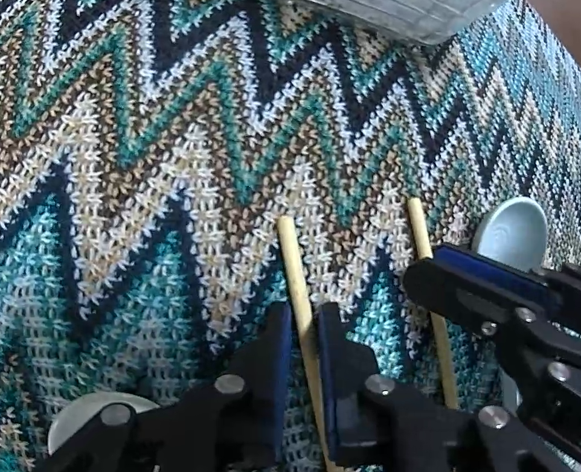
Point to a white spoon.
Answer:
(93, 413)

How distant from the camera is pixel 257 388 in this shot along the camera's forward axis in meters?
0.083

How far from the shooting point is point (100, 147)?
0.105 m

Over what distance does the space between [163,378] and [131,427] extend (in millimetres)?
39

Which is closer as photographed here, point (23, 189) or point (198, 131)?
point (23, 189)

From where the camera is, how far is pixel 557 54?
25.6cm

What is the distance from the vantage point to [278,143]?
0.129 metres

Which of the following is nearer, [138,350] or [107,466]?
[107,466]

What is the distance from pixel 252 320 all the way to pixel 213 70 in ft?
0.291

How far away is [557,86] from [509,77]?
93mm

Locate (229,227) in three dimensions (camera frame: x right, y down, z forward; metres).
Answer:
(-0.020, -0.003, 0.119)

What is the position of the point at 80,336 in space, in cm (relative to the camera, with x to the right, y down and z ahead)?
(-6.3, 3.1, 9.6)

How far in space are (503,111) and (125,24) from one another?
208mm

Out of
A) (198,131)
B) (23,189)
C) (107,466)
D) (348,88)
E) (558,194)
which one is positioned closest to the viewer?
(107,466)

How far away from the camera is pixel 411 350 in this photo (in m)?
0.140

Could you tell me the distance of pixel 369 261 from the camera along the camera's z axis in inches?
5.41

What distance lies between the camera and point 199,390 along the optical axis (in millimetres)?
79

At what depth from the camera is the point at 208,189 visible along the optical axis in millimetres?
117

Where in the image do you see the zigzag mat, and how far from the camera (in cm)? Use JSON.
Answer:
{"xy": [69, 81], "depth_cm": 10.1}
